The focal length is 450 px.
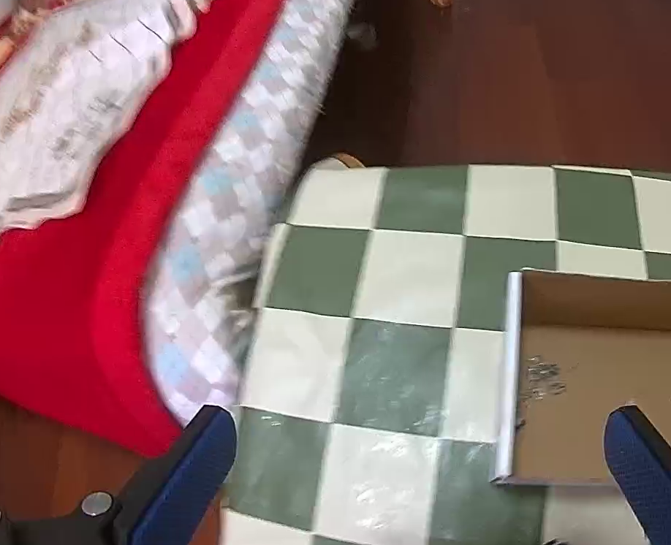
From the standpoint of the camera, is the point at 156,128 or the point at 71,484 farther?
the point at 71,484

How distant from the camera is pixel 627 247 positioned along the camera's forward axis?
298 millimetres

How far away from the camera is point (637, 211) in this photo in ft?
1.015

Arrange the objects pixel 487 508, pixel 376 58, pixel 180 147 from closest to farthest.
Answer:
1. pixel 487 508
2. pixel 180 147
3. pixel 376 58

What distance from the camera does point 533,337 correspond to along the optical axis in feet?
0.938

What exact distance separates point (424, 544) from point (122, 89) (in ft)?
1.985

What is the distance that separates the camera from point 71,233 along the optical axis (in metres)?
0.374

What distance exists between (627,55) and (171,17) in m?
1.221

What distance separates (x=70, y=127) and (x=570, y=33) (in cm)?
133.2

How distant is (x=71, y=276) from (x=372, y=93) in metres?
0.950

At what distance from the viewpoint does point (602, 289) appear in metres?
0.235

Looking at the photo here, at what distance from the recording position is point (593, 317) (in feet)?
0.870

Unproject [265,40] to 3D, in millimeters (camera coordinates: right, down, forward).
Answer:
(-102, -299, 527)

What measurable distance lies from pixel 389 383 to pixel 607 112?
1.009 m

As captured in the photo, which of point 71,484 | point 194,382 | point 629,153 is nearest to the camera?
point 194,382

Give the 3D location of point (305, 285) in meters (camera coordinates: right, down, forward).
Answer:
(-0.024, 0.010, 0.354)

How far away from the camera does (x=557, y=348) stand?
277mm

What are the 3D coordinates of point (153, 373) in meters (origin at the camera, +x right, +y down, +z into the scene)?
(-0.153, 0.081, 0.343)

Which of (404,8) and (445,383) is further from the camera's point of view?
(404,8)

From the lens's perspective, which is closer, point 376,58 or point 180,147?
point 180,147

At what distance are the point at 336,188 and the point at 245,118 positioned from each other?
0.150 meters

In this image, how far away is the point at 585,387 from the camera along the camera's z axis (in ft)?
0.852

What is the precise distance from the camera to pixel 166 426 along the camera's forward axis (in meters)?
0.371
